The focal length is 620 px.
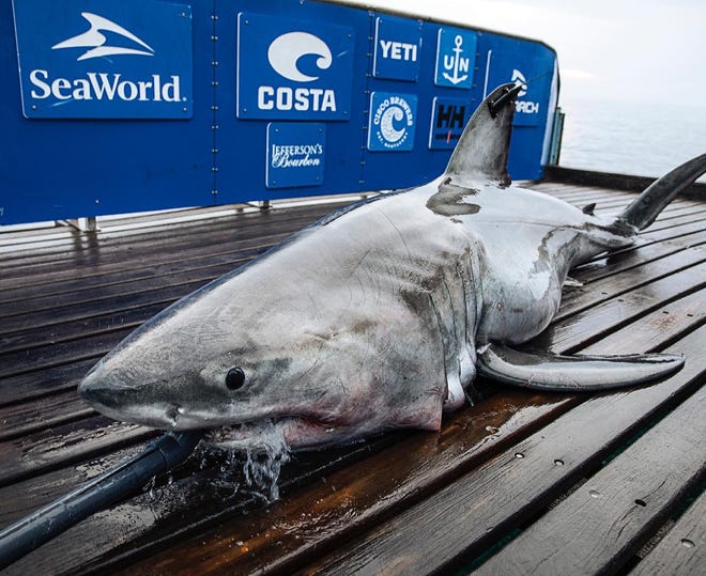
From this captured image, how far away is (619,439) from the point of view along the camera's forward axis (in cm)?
175

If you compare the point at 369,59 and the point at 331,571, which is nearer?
the point at 331,571

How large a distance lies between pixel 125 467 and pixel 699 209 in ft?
19.5

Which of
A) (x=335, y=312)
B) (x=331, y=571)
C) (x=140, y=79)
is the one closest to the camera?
(x=331, y=571)

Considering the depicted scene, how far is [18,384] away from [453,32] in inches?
201

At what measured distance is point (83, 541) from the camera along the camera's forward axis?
1.29 metres

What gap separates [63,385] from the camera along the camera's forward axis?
1.99 metres

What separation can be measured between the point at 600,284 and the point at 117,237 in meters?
2.90

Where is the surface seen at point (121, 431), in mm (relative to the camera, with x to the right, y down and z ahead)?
(-641, 397, 1722)

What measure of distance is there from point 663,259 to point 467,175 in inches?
78.1

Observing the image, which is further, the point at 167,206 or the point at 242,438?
the point at 167,206

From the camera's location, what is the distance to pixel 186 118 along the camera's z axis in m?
4.36

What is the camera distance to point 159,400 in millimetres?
1213

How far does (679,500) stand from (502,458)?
1.39 feet

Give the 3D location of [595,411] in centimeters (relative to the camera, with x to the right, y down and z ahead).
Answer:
(74, 38, 190)

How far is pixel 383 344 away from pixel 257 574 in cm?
60

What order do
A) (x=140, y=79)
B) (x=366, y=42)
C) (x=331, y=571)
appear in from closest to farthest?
(x=331, y=571) < (x=140, y=79) < (x=366, y=42)

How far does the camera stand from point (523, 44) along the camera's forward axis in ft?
21.6

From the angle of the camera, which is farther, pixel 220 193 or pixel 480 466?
pixel 220 193

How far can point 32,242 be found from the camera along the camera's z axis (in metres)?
3.82

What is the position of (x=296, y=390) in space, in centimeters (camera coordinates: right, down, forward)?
(-13, 23, 138)

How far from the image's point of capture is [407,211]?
6.53ft

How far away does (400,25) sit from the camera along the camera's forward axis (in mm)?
5387
